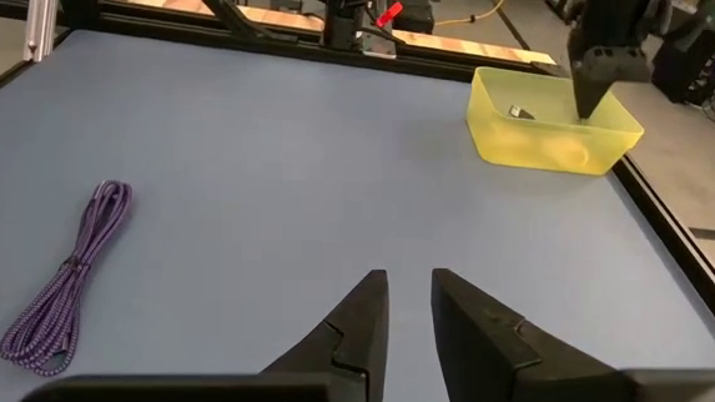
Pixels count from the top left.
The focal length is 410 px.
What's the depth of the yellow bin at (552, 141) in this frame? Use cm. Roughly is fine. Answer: About 45 centimeters from the camera.
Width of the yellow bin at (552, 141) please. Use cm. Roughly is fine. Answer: Close to 19 centimeters.
